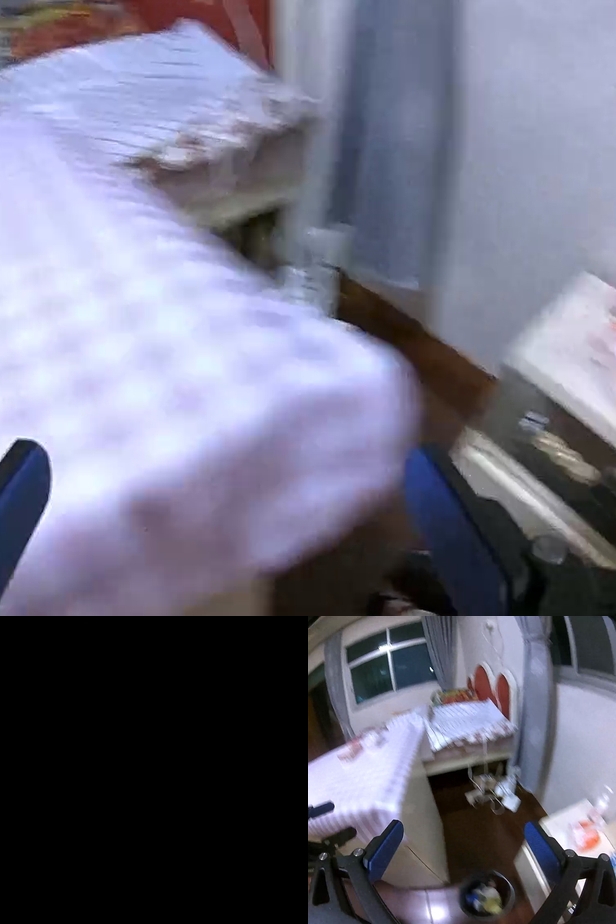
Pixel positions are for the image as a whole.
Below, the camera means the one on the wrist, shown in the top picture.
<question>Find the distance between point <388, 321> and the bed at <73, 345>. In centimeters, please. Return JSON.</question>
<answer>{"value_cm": 116.6}</answer>
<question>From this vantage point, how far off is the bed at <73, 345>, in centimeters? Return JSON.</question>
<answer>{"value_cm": 18.9}</answer>
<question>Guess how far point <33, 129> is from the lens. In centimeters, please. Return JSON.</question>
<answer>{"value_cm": 40.7}</answer>
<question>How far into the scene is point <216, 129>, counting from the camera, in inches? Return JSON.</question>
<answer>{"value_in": 40.8}</answer>
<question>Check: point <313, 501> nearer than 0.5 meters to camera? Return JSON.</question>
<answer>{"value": true}</answer>
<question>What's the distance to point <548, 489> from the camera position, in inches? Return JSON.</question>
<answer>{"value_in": 24.9}</answer>
